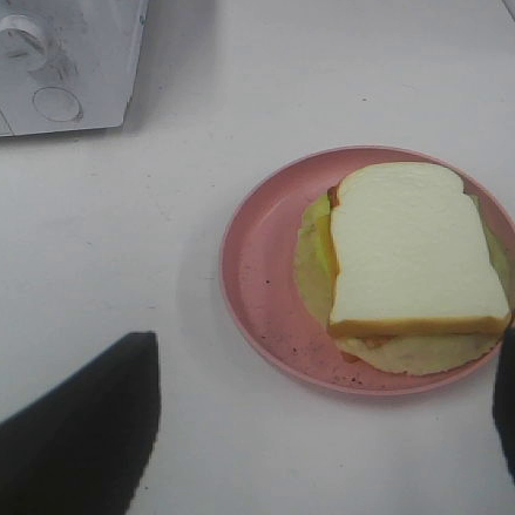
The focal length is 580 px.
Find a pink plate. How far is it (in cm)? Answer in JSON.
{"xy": [265, 306], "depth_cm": 40.4}
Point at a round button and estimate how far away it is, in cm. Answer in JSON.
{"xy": [54, 102], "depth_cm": 48.3}
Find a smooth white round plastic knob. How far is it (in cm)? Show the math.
Position in the image: (24, 42)
Edge pixels: (13, 63), (34, 20)
Size in pixels = √((34 − 13)² + (63 − 20)²) = 48 px
Physical size ≈ 3.6 cm
Depth = focal length × physical size ÷ size in pixels = 580 × 3.6 ÷ 48 = 43.5 cm
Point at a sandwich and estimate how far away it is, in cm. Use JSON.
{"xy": [399, 278], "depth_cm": 36.6}
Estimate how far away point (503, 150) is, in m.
0.510
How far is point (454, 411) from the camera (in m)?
0.359
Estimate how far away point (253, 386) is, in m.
0.372
